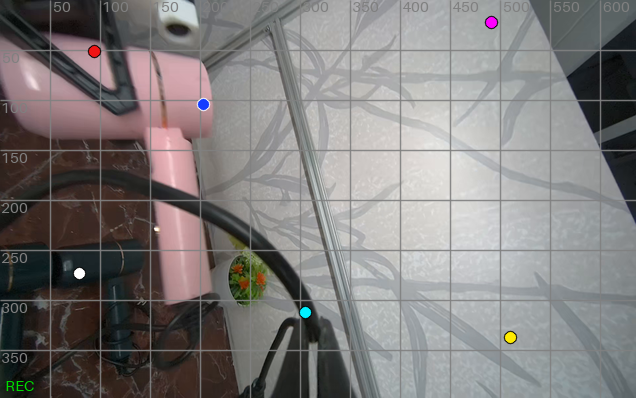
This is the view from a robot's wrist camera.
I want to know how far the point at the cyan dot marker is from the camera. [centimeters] 8.5 cm
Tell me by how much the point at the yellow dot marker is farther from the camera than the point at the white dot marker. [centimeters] 13.0 cm
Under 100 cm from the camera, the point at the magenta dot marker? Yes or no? yes
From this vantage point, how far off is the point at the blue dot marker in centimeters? 19.2 cm
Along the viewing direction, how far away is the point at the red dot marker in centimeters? 14.7 cm
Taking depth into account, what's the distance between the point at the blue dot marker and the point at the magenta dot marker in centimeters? 66.8 cm
